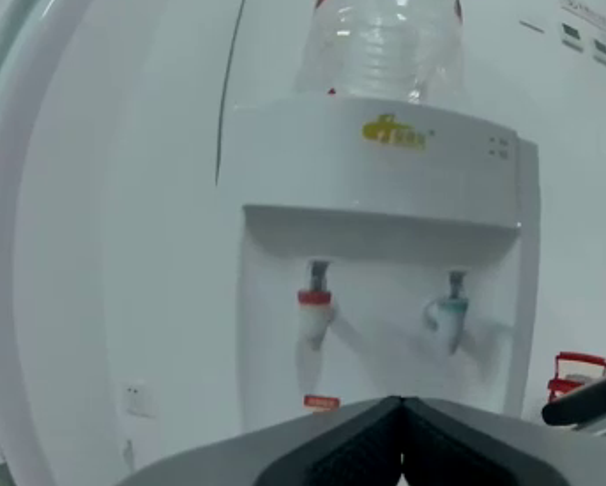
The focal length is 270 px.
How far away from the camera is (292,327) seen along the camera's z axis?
0.24m

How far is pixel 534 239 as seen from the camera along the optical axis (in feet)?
0.60

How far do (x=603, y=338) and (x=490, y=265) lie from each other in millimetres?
617

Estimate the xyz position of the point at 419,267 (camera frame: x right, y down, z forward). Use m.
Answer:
(0.104, 0.022, 0.224)

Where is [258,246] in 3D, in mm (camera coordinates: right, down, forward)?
(-37, 3, 233)

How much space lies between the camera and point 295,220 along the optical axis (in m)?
0.23

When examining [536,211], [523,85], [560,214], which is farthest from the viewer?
[523,85]

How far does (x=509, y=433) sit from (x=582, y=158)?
2.536 feet

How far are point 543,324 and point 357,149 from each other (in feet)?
1.85

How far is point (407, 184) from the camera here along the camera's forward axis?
0.20 metres

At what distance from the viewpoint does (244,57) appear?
1.839ft

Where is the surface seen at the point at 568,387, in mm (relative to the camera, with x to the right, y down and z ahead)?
(371, 214, 226)

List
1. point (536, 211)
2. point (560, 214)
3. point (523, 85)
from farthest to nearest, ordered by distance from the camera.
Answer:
point (523, 85)
point (560, 214)
point (536, 211)

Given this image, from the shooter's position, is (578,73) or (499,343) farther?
(578,73)

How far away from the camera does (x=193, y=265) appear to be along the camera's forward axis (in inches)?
20.95

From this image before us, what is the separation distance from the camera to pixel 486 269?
205 mm

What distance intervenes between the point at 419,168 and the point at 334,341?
0.17 meters

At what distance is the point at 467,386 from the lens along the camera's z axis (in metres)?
0.20

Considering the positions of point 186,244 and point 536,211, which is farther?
point 186,244

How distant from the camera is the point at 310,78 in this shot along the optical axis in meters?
0.53

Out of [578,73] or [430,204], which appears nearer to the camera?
[430,204]

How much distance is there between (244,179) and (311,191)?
0.06 metres

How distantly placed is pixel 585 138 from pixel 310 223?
76.7 centimetres
